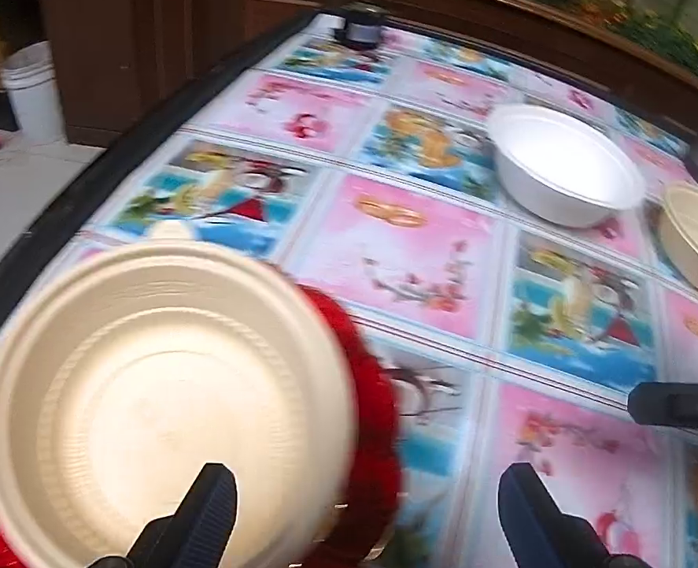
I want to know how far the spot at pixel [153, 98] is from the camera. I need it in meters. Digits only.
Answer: 1.463
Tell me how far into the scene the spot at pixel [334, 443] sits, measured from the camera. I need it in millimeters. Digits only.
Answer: 158
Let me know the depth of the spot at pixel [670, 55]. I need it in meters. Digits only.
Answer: 1.065
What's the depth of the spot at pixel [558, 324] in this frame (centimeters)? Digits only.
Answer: 31.4
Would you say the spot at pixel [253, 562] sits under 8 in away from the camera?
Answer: yes
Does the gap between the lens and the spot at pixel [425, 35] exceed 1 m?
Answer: no
